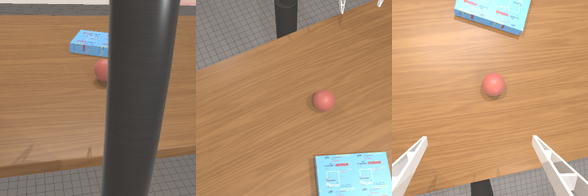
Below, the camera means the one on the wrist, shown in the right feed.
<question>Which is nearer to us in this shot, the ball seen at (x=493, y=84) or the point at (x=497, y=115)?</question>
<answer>the ball seen at (x=493, y=84)</answer>
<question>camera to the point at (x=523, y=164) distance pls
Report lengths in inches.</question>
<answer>20.2 in</answer>
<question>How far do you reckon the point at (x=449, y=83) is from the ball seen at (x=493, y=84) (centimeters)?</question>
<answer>13.8 cm</answer>
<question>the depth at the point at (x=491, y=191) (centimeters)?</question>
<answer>60.9 cm</answer>
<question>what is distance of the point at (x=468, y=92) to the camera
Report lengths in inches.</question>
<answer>18.5 in</answer>
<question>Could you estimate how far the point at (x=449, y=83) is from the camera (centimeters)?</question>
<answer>46.0 cm</answer>
